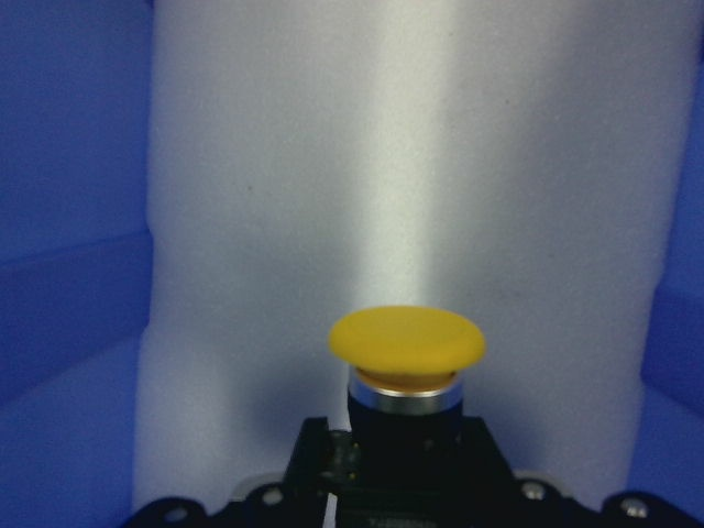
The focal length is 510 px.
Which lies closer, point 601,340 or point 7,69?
point 7,69

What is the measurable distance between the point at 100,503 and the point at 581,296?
6.73 inches

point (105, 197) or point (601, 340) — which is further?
point (601, 340)

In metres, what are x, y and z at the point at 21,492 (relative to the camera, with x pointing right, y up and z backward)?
(-0.081, -0.055, -0.123)

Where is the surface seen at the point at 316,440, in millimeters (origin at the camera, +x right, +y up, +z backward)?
(-10, -47, -136)

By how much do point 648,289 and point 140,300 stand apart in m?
0.170

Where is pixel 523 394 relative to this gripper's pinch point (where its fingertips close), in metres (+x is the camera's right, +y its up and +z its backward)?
(0.047, 0.012, -0.019)

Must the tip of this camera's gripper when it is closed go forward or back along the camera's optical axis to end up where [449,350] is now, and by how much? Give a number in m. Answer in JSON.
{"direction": "back", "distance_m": 0.033}

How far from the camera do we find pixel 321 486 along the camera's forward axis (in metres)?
0.117

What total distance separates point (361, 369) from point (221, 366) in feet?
0.233

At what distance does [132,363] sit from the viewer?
0.571 feet

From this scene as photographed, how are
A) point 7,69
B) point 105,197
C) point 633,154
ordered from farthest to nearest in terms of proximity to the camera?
point 633,154, point 105,197, point 7,69

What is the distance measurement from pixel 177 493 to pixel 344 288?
97 millimetres

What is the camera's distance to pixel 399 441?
0.122m

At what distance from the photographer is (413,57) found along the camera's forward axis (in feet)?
0.544

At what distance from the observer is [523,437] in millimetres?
181

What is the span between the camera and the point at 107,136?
143 millimetres

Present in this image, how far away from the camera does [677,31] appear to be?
0.162 metres

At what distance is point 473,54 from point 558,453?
14.0 centimetres

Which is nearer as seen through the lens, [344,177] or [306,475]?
[306,475]

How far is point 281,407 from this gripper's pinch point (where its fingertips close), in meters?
0.044

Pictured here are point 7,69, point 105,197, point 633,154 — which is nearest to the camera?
point 7,69

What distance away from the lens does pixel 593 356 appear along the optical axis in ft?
0.579

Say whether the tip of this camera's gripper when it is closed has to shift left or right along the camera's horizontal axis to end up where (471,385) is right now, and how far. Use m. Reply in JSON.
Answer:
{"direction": "right", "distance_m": 0.029}

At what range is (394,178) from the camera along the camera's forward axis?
17.0 centimetres

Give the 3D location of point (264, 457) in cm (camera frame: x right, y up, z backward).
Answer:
(-3.2, -6.9, -18.4)

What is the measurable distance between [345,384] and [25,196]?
113 millimetres
